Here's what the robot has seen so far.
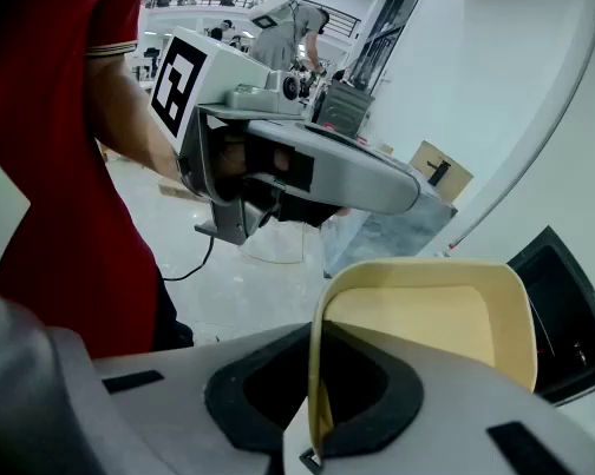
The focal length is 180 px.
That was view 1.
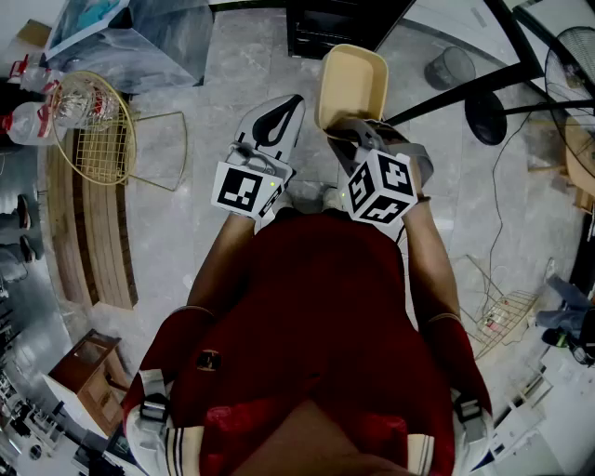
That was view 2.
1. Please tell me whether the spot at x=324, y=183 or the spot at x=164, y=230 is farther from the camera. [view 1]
The spot at x=164, y=230
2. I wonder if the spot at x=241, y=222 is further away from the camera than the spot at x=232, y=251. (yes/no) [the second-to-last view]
No
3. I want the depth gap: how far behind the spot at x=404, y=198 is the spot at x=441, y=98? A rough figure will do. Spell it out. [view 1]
Eighty-four centimetres
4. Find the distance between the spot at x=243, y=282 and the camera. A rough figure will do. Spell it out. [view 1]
One hundred nine centimetres
